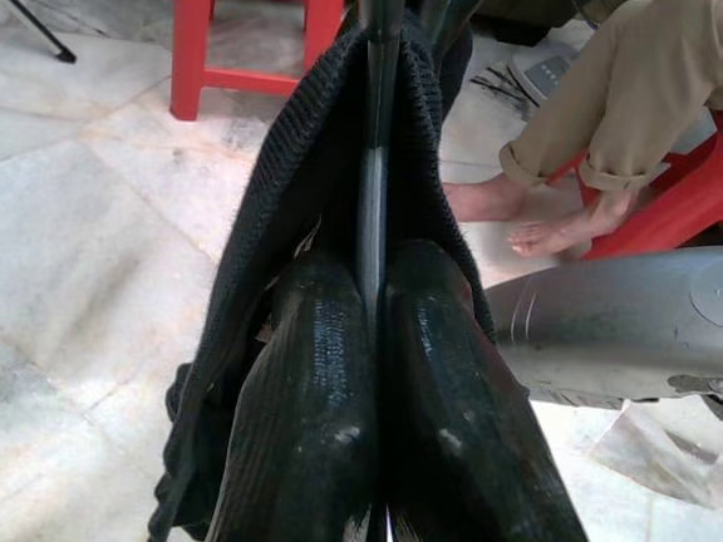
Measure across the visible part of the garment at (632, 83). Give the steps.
Real size ≈ 20.0 cm
Opposite edges: (590, 40), (680, 132)
Size in the image = √((680 - 590)² + (132 - 40)²) = 129 px
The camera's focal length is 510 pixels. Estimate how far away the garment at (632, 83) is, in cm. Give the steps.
Distance from the camera = focal length · real size / size in the image = 510 · 20.0 / 129 = 79.1 cm
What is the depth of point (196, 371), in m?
0.109
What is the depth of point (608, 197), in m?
0.882
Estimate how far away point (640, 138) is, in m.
0.797
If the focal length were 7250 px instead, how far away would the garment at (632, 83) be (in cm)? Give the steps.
Distance from the camera = focal length · real size / size in the image = 7250 · 20.0 / 129 = 1124.0 cm
